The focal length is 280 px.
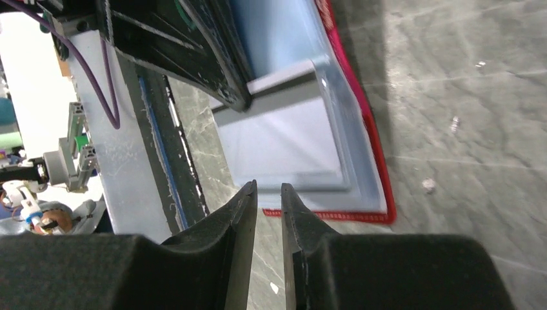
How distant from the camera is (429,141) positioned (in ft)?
0.410

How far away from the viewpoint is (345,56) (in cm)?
13.7

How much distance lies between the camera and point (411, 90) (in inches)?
4.99

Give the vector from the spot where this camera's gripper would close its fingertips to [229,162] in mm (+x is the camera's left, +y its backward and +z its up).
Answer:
(29, -47, 13)

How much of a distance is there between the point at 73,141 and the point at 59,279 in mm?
1012

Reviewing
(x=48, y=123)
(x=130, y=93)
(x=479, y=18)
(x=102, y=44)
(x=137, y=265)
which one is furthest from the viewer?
(x=48, y=123)

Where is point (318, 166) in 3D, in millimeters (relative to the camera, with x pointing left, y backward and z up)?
(-20, -142, -6)

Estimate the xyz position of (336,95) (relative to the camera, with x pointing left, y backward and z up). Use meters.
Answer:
(-0.026, -0.128, 0.027)

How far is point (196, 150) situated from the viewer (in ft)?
0.960

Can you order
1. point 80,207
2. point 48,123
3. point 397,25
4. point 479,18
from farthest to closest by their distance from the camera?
point 48,123 > point 80,207 > point 397,25 > point 479,18

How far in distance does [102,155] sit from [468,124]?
71.3 centimetres

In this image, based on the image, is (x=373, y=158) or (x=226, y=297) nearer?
(x=226, y=297)

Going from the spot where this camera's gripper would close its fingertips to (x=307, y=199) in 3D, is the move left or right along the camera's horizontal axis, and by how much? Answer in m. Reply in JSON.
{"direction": "right", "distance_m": 0.022}

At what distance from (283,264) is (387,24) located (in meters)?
0.178

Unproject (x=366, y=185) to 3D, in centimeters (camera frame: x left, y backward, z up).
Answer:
(-4.2, -13.5, -1.5)

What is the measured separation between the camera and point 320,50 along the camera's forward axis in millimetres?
130

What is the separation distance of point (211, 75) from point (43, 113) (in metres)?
2.715

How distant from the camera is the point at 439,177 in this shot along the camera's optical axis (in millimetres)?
124

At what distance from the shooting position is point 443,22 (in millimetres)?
113

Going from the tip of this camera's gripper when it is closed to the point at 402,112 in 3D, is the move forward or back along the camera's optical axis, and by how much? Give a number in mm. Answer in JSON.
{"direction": "back", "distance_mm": 18}

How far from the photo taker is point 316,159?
5.59 inches

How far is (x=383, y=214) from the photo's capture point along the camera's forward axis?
5.77 inches

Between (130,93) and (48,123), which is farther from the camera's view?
(48,123)

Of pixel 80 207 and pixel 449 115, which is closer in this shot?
pixel 449 115

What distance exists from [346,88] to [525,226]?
8.8 cm

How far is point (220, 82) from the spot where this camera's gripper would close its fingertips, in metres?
0.063

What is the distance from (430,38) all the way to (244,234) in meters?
0.110
